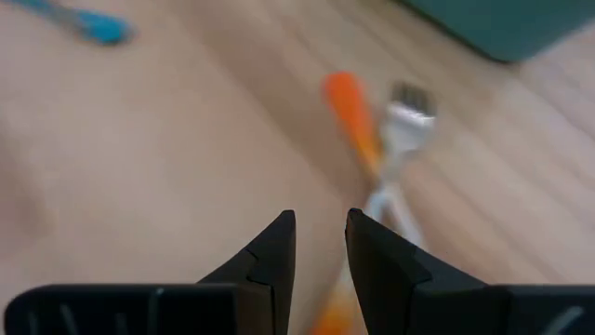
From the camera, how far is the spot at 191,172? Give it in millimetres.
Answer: 150 millimetres
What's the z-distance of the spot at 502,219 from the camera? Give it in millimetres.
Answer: 158 millimetres
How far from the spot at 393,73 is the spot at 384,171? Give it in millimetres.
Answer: 69 millimetres
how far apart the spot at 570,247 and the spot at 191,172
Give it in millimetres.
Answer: 199 millimetres
